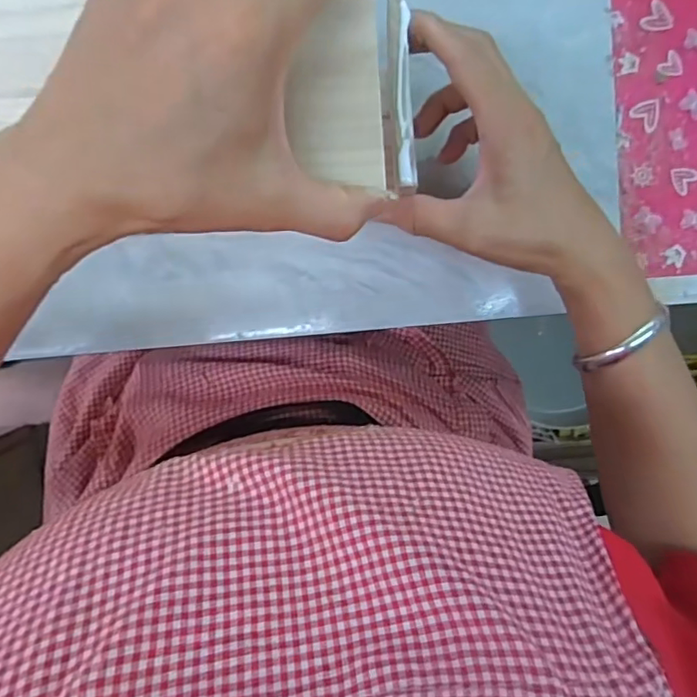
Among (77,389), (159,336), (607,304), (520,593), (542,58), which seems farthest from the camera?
(77,389)

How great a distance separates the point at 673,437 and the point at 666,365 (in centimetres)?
3.9

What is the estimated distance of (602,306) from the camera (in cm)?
29.7

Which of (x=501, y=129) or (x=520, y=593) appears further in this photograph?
(x=501, y=129)

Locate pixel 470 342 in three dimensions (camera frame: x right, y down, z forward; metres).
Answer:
(0.103, -0.006, 0.473)

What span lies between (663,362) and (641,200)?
5.63 inches

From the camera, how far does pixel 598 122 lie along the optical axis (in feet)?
1.225

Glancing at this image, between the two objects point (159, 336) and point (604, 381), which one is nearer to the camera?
point (604, 381)

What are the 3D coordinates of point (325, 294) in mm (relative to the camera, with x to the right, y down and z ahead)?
(-12, -38, 407)

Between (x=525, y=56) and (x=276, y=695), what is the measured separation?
14.59 inches

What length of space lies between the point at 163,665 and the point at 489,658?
96mm

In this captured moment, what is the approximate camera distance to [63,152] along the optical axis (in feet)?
0.682

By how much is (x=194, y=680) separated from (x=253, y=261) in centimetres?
26.6

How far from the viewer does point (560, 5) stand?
14.04 inches

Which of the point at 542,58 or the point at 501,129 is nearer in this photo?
the point at 501,129

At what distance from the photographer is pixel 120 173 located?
20.6cm

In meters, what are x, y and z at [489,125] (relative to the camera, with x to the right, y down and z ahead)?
(0.072, -0.112, 0.283)

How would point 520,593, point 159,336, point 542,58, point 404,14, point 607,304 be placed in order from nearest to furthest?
point 520,593
point 404,14
point 607,304
point 542,58
point 159,336

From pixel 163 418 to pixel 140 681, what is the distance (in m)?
0.253

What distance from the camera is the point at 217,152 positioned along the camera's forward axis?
212mm

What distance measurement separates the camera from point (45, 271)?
0.217m

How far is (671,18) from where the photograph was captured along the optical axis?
0.369m

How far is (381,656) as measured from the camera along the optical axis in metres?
0.186
